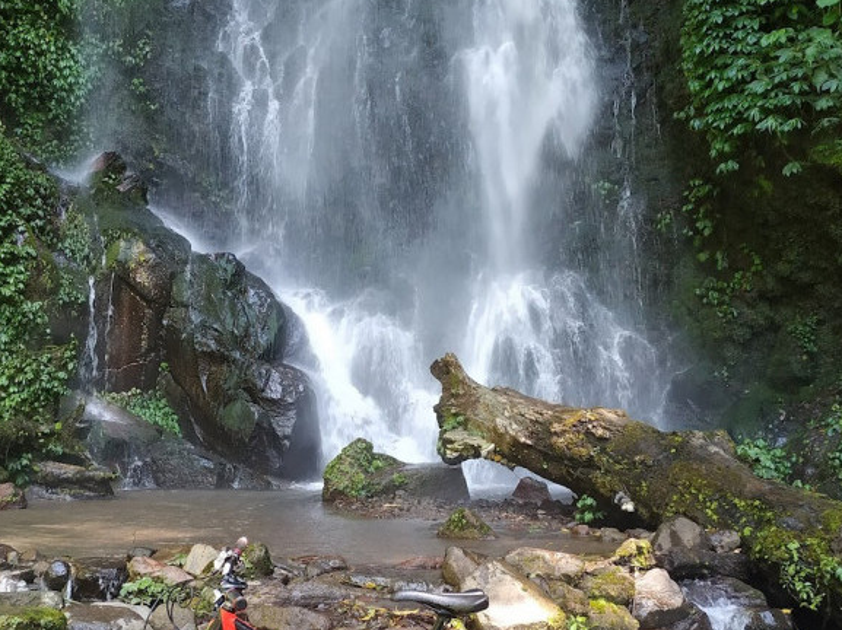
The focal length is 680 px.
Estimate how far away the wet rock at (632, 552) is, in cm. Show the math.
Opposite edges: (609, 559), (655, 558)
Real size ≈ 38.5 cm
Size in the image = √((655 − 609)² + (559 − 558)²) = 46 px
Depth = focal length × real size ÷ size in the image = 680 × 38.5 ÷ 46 = 569.1 cm
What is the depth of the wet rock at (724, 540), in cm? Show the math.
Opposite edges: (708, 541), (741, 541)
Real size ≈ 28.4 cm
Size in the image = 741 − 708 = 33 px
Depth = focal length × real size ÷ size in the image = 680 × 28.4 ÷ 33 = 585.2 cm
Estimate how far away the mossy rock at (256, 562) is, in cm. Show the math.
Opposite edges: (257, 542), (257, 578)
Real size ≈ 28.3 cm
Size in the image = 578 − 542 = 36 px
Depth = focal length × real size ÷ size in the image = 680 × 28.3 ÷ 36 = 534.6 cm
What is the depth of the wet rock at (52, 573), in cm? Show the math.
Opposite edges: (34, 571), (71, 571)
Real size ≈ 27.8 cm
Size in the image = 71 − 34 = 37 px
Depth = focal length × real size ÷ size in the image = 680 × 27.8 ÷ 37 = 510.9 cm
